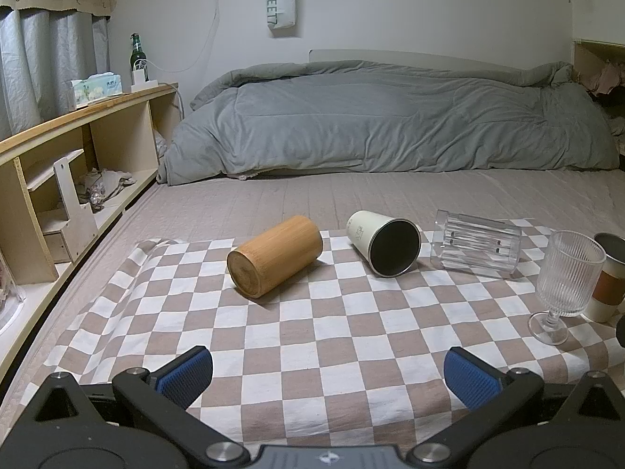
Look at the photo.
Using column numbers that increase to the right, is the column of the white cup at pixel column 388, row 243 the smaller number compared with the wooden cup at pixel column 270, row 258?
no

Moving a pointer rightward across the image, is the wooden cup at pixel column 270, row 258 reached after the white cup at pixel column 388, row 243?
no

